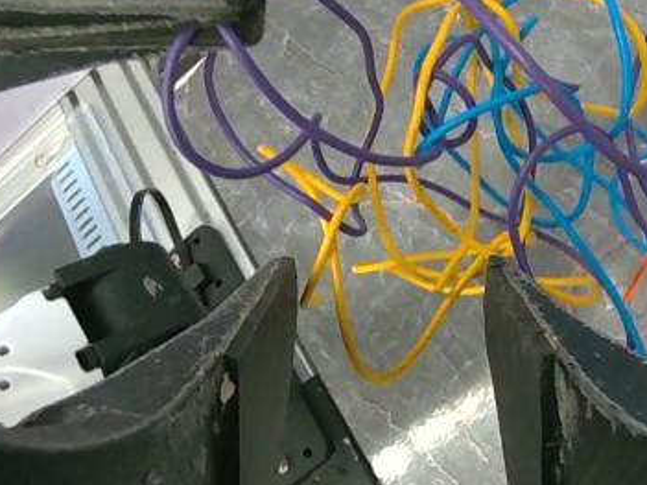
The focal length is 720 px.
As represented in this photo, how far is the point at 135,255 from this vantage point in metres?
0.423

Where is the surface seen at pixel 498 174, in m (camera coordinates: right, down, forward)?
(0.115, -0.045, 0.463)

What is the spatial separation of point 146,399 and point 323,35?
0.504m

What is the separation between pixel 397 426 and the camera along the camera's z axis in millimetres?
460

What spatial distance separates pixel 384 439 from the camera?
463mm

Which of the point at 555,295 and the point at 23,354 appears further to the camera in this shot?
the point at 555,295

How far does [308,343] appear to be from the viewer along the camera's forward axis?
0.503 metres

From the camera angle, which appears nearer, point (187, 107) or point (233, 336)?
point (233, 336)

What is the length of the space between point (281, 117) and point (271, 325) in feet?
1.485

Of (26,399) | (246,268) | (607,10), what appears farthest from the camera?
(246,268)

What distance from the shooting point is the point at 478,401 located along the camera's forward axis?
0.438 metres

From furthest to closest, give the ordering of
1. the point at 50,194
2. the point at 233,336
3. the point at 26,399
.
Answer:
the point at 50,194 → the point at 26,399 → the point at 233,336

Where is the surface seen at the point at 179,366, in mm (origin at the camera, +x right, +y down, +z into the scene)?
(-18, 16, 97)

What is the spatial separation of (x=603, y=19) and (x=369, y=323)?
10.01 inches

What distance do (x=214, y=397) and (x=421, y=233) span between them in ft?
1.318

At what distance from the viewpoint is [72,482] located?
0.163 ft

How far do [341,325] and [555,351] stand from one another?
0.397m

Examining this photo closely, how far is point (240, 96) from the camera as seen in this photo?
1.908ft

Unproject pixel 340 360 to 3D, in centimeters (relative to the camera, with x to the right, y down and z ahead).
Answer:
(1.2, 7.8, 48.9)

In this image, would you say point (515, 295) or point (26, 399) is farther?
point (26, 399)

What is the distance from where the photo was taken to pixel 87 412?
3.24 inches

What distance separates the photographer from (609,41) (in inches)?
17.50

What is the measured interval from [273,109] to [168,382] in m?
0.487
